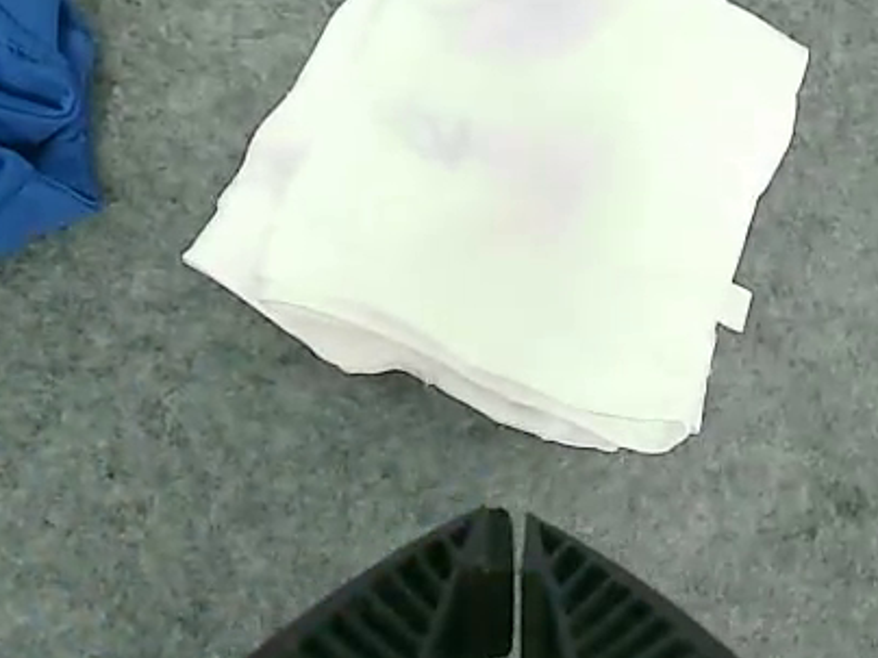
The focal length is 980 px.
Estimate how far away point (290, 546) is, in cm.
28.4
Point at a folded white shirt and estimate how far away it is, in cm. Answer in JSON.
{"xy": [516, 161], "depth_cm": 30.1}
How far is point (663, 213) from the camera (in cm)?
31.2
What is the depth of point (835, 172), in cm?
36.2
